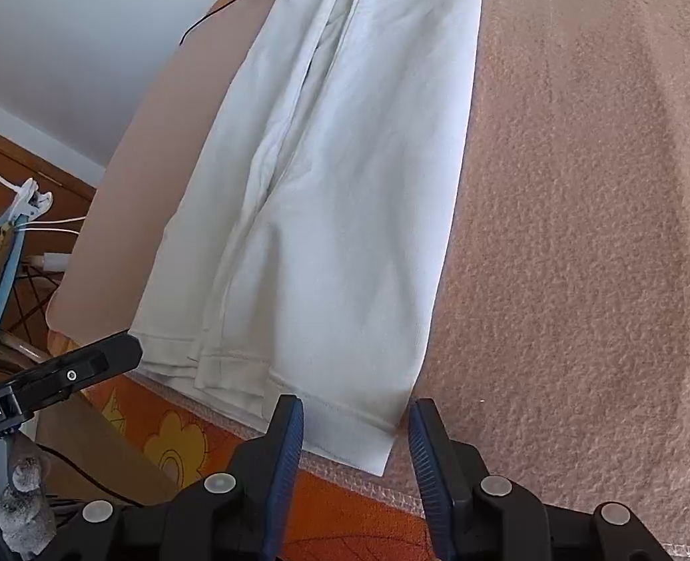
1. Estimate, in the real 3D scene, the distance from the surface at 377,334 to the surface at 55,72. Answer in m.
about 1.309 m
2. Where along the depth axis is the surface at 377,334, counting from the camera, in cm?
about 14.0 cm
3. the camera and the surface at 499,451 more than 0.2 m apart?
no
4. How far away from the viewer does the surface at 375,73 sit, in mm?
about 197 mm
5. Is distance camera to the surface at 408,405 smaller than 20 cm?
yes
